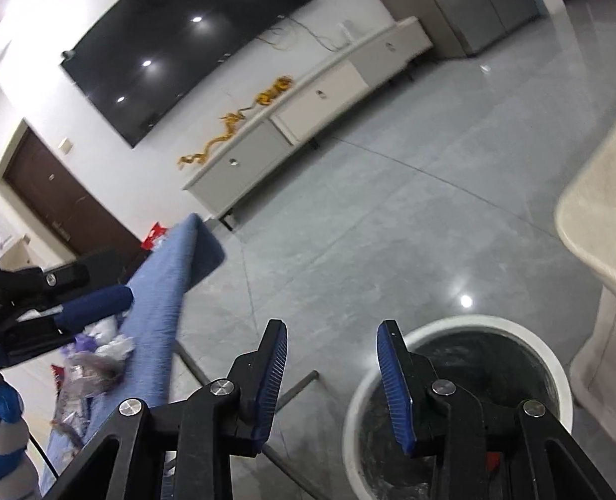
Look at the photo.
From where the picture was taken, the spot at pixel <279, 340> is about 0.101 m away.
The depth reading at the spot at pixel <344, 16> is 1.648 m.
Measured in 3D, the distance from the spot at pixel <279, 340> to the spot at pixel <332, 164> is 1.531 m.
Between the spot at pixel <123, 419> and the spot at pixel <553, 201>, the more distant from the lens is the spot at pixel <553, 201>.
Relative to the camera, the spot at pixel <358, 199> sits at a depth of 1.153 m.
